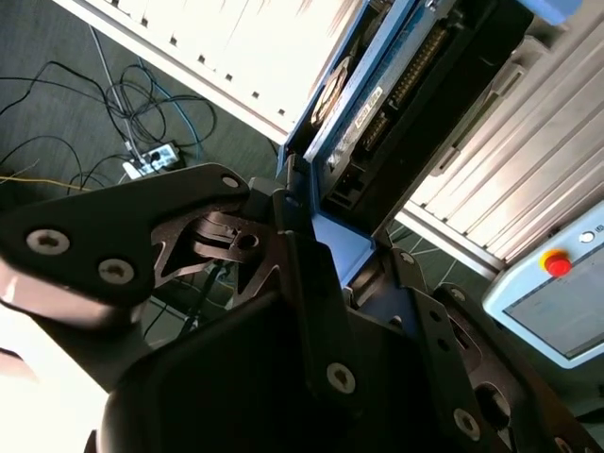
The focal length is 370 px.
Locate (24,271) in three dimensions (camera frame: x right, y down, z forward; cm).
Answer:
(-4.6, 0.8, 6.1)

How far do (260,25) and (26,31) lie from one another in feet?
4.334

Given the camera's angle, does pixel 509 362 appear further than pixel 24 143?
No

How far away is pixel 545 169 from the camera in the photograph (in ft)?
1.608

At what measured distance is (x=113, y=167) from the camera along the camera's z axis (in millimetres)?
1527

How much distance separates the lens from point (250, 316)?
0.077 meters

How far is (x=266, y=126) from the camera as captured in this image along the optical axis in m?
0.507

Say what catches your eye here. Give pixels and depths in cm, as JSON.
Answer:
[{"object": "disk", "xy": [377, 105], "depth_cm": 12.6}, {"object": "pendant", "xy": [556, 293], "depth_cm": 54.5}]

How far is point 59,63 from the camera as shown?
1339 mm

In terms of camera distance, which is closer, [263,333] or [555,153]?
[263,333]

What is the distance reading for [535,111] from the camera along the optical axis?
1.498ft

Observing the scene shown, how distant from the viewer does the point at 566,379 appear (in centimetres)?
183.8

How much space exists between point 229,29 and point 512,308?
562 millimetres

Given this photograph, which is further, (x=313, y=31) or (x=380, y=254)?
(x=313, y=31)

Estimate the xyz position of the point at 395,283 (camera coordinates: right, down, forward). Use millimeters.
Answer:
(29, 18, 114)

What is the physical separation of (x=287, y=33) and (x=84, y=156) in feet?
4.508

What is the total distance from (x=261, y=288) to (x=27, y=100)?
1.748 metres

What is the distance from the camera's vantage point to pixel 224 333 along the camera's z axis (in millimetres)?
71
